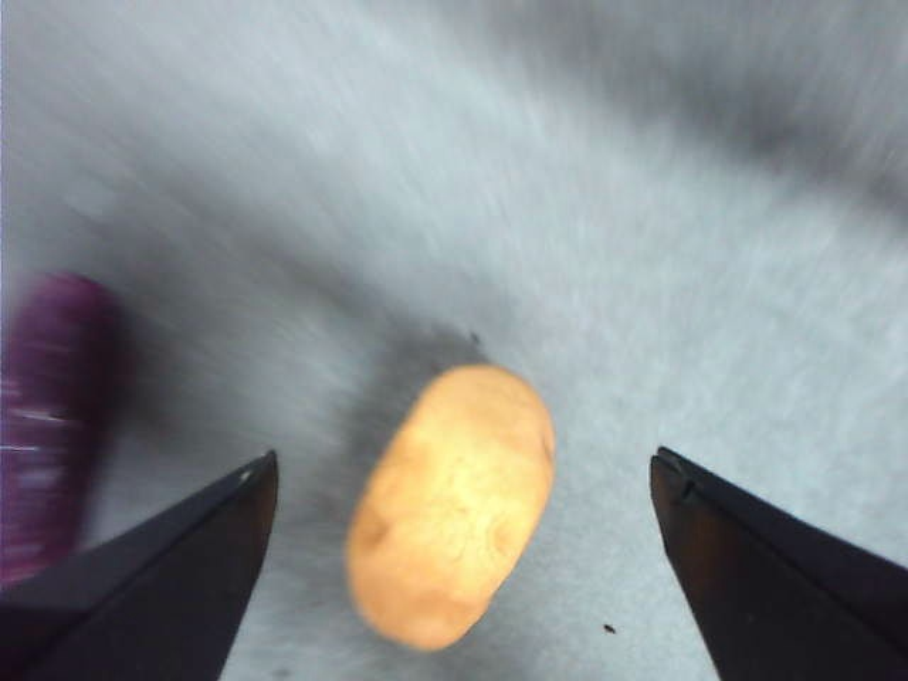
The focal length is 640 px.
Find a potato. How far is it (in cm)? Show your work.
Location: (451, 502)
Endpoints: (378, 630), (524, 382)
Apparent size = √((524 - 378)² + (630 - 382)²) = 288 px
Actual size ≈ 9.1 cm
Depth = focal length · actual size / apparent size = 640 · 9.1 / 288 = 20.2 cm
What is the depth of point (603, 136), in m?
0.262
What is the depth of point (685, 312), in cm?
25.5
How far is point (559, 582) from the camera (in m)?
0.246
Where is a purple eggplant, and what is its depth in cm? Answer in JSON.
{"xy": [50, 410], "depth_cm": 22.6}
